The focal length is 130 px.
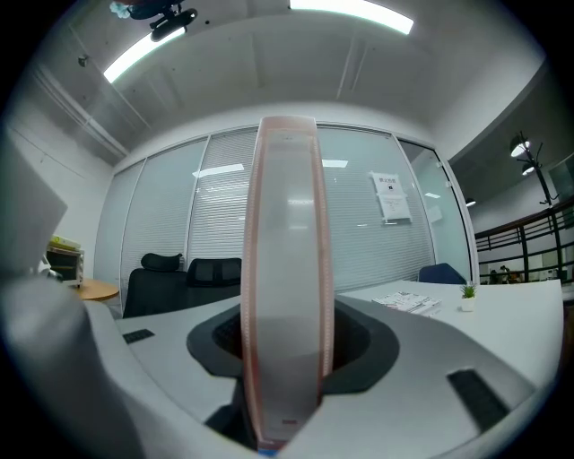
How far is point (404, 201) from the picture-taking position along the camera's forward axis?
1.005 metres

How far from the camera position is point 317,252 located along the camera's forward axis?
0.077 metres

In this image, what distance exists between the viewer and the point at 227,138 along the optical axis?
1.205m

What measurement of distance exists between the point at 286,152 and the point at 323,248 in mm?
76

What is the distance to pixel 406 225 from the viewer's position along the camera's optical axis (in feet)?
3.155

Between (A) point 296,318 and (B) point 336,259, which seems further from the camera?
(B) point 336,259

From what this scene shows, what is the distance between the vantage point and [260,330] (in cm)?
6.3

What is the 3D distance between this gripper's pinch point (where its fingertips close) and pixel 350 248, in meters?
0.931

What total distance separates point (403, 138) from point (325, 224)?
2.160m

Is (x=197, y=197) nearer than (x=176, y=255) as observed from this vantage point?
No

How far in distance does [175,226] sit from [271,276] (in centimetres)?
131.5

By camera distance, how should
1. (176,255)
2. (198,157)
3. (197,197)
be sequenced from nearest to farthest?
(176,255) < (197,197) < (198,157)

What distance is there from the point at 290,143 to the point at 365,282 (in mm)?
1041

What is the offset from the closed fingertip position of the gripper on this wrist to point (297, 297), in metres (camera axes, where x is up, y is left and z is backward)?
(0.015, -0.011, 0.037)

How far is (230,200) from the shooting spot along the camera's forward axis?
101.2 centimetres

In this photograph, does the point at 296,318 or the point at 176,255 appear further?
the point at 176,255

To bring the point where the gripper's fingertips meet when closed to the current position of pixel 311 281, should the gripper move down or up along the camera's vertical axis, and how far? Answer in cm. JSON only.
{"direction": "up", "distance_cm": 2.3}

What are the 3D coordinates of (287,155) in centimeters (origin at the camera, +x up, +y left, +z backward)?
(5.5, 0.2, -9.6)

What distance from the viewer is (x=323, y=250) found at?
0.078 m

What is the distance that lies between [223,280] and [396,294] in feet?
2.987

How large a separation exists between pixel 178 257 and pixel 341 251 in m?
1.172

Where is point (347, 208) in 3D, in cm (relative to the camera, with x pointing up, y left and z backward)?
(15.2, -44.6, -100.0)

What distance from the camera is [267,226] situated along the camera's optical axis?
8.1 centimetres

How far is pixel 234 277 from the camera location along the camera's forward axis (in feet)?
2.422

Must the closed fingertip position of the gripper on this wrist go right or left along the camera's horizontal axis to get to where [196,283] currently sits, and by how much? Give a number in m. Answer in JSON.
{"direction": "left", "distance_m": 0.495}

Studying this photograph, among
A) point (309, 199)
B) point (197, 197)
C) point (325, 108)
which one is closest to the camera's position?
point (309, 199)

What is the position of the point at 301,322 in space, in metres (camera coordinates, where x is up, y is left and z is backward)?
(-0.051, -0.006, -0.065)
